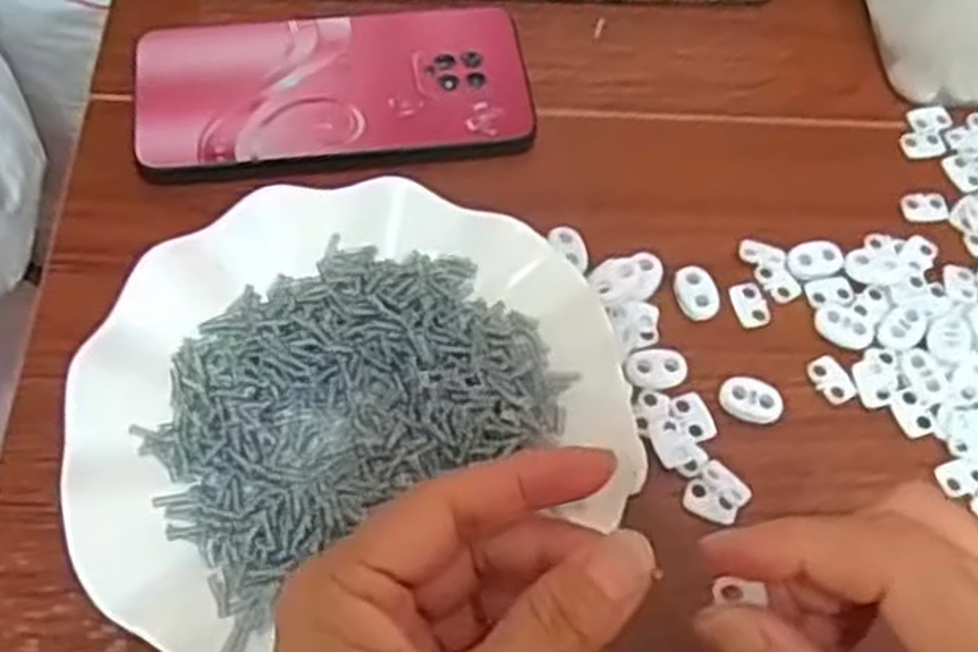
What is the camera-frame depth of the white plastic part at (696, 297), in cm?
39.5
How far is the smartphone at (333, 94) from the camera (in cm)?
42.9
